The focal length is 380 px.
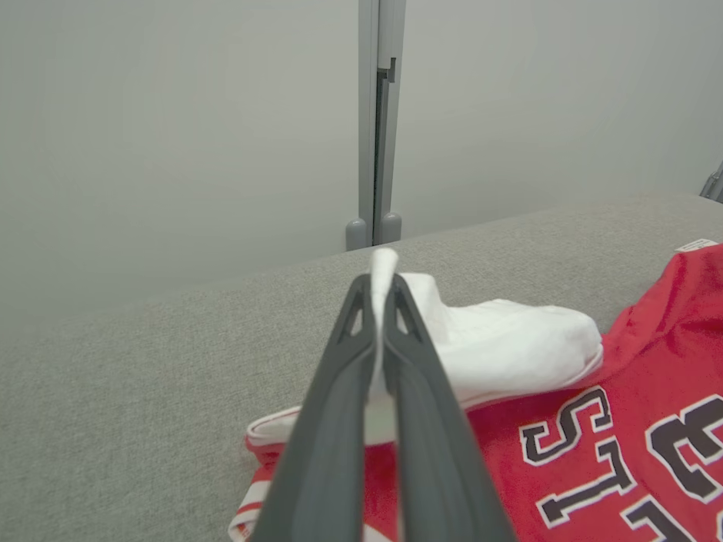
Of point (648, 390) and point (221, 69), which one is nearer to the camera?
point (648, 390)

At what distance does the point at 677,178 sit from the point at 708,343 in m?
0.97

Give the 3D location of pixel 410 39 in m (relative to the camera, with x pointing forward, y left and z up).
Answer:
(0.536, -0.072, 0.341)

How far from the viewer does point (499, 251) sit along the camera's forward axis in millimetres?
376

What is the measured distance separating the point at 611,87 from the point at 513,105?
0.24 m

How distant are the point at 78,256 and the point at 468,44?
0.66 metres

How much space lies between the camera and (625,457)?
19.6cm

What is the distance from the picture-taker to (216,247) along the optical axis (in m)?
0.62

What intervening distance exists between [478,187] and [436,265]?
1.460 ft

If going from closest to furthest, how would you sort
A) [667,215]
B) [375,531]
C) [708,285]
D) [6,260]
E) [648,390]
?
[375,531] → [648,390] → [708,285] → [667,215] → [6,260]

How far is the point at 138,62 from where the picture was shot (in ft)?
1.48

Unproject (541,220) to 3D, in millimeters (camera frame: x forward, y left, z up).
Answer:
(446, -222, 62)

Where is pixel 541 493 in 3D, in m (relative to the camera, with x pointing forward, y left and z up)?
(0.186, -0.092, -0.114)

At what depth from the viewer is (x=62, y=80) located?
0.44m

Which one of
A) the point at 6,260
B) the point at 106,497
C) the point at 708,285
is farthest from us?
the point at 6,260

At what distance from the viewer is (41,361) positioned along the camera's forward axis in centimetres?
28.2

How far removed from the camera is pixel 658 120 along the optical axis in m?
0.79

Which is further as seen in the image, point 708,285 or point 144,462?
point 708,285

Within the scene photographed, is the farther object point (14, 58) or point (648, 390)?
point (14, 58)

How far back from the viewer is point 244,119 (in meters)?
0.53

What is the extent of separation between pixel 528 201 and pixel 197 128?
656mm

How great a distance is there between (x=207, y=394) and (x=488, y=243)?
295 millimetres

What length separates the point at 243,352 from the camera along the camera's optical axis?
0.904 feet
